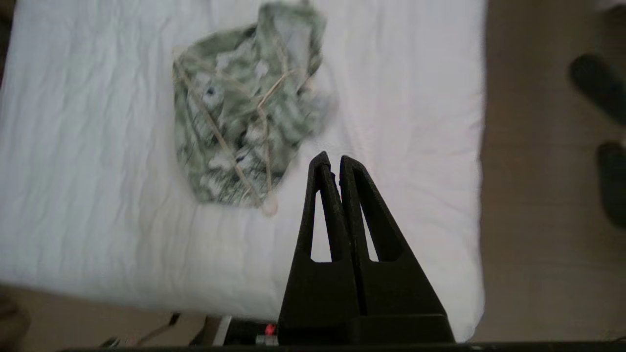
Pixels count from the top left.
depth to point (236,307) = 65 centimeters
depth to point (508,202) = 111 centimeters
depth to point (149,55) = 75 centimeters
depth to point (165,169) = 70 centimeters
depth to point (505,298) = 108 centimeters
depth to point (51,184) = 75 centimeters
